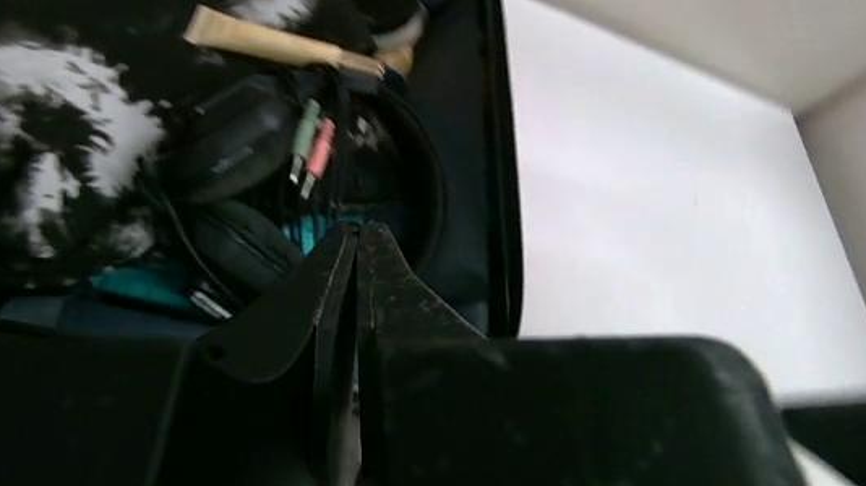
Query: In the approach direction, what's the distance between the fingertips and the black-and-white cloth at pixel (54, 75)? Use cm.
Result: Approximately 16.9 cm.
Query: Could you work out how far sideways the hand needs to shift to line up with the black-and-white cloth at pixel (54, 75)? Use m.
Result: About 0.170 m to the left.
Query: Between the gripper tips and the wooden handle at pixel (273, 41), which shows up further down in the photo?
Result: The gripper tips are further down in the photo.
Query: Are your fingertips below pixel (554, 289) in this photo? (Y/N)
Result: N.
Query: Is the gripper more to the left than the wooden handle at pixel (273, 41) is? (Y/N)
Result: N
